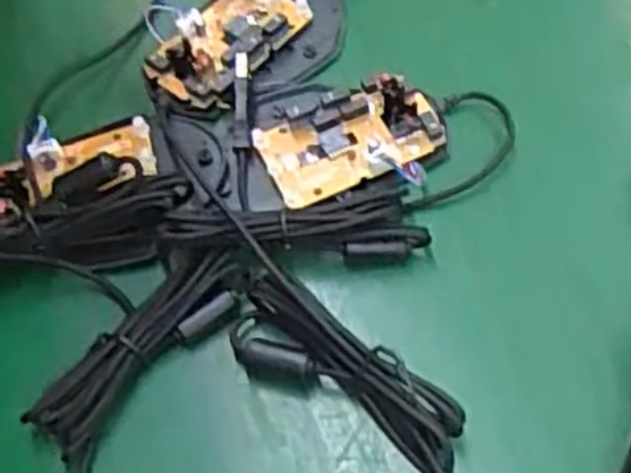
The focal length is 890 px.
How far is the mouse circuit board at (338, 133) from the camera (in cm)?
40.3
